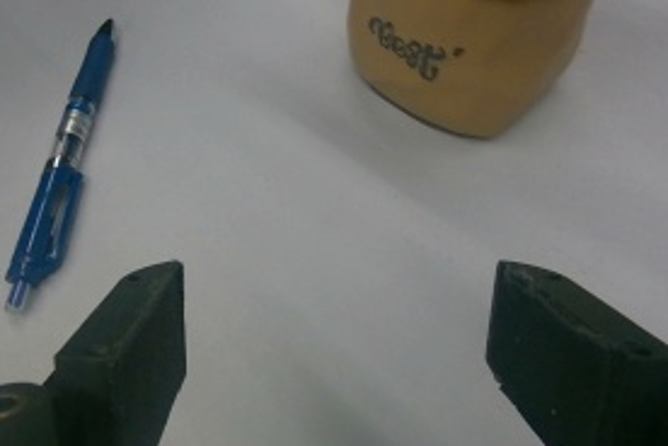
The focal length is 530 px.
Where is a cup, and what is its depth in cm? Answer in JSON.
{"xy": [461, 59], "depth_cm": 16.6}
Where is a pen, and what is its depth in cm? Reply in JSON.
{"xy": [56, 183], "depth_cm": 19.8}
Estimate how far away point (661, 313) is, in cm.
15.7
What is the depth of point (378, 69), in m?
0.20
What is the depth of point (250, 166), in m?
0.20
